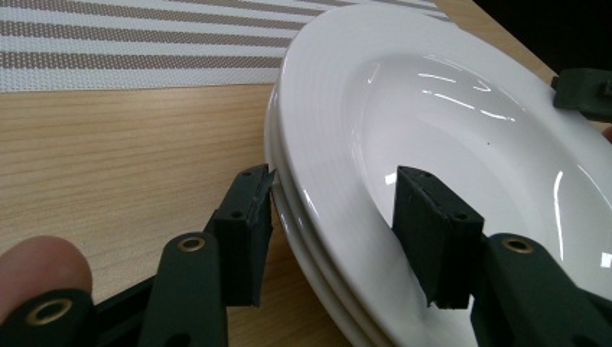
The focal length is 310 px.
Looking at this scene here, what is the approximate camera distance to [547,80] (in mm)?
426

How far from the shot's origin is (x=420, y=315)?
7.6 centimetres

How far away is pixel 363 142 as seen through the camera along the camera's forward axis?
0.481ft

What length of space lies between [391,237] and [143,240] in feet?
0.293

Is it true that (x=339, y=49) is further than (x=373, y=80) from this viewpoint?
No

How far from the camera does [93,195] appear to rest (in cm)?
11.8

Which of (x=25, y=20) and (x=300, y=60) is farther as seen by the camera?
(x=25, y=20)

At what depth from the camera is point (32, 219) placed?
4.19 inches

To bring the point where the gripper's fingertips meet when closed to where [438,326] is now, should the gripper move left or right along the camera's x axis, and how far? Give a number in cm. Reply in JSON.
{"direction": "right", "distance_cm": 2.3}

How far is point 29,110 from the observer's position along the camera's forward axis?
0.417 feet

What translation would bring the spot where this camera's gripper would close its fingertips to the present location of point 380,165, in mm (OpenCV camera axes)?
(26, -11, 38)

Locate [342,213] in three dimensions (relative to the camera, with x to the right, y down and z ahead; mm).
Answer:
(10, 11, 85)

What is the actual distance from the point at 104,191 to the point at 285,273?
0.078 m

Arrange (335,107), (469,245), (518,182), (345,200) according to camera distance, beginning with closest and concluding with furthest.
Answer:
(469,245) → (345,200) → (335,107) → (518,182)

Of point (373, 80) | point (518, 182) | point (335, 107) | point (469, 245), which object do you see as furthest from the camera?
point (518, 182)

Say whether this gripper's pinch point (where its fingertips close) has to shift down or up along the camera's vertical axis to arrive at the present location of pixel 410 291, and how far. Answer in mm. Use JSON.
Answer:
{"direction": "down", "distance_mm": 22}

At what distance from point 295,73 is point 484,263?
3.02 inches

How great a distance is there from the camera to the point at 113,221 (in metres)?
0.115

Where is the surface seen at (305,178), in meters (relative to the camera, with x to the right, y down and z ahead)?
(0.000, 0.001, 0.085)

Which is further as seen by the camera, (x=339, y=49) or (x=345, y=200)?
(x=339, y=49)

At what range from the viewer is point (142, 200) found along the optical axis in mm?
124

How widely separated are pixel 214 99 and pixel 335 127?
9.4cm

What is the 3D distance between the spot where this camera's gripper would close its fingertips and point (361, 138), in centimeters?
4.3

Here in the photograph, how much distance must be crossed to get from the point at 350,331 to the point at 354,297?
11mm

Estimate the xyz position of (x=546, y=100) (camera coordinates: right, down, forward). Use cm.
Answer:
(15.1, -4.6, 19.5)

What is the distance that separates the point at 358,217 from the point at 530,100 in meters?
0.171

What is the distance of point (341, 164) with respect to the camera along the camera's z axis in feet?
0.309
